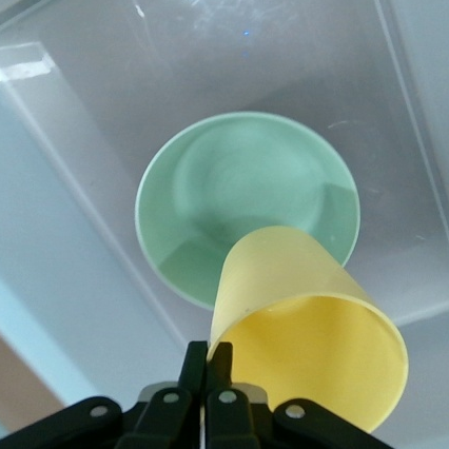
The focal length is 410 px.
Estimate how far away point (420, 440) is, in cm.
24.9
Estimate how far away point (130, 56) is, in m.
0.231
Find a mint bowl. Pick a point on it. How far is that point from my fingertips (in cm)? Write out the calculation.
Where the fingertips would meet: at (209, 365), depth ≈ 16.4 cm
Mint bowl: at (248, 201), depth ≈ 26.4 cm
Ahead = object depth - fingertip depth = 26.4 - 16.4 = 10.0 cm
Right of the fingertips ≈ 1.9 cm
Down from the fingertips ≈ -6.8 cm
Distance = sqrt(ahead^2 + right^2 + down^2) = sqrt(10.0^2 + 1.9^2 + (-6.8)^2) = 12.2 cm
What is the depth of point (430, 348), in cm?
29.4
